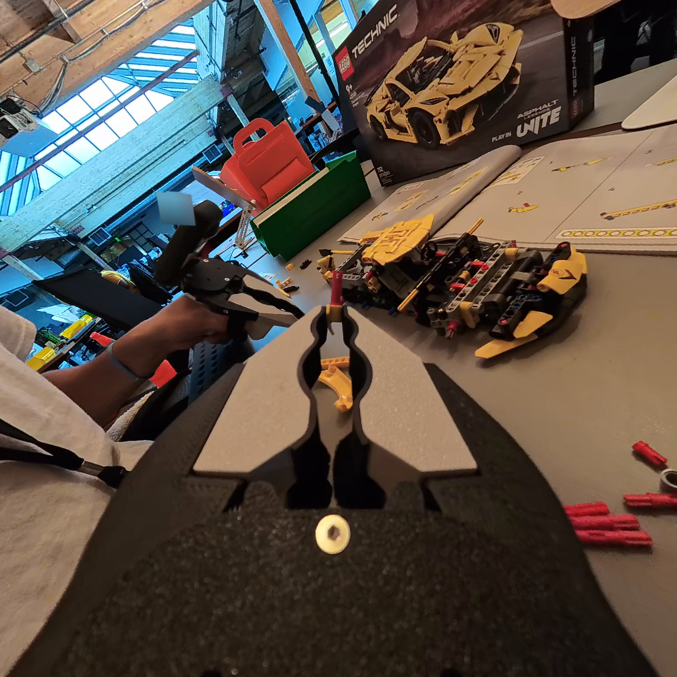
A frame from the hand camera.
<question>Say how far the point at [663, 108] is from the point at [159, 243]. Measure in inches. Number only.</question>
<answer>211.6</answer>
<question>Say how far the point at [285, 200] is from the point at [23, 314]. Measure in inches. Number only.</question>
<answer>255.8</answer>
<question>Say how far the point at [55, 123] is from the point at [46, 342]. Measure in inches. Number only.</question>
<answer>153.1</answer>
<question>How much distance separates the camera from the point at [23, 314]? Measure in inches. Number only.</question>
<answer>187.7</answer>
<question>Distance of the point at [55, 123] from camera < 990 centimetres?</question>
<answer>Yes.</answer>
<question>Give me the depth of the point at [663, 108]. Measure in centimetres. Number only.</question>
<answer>29.8</answer>
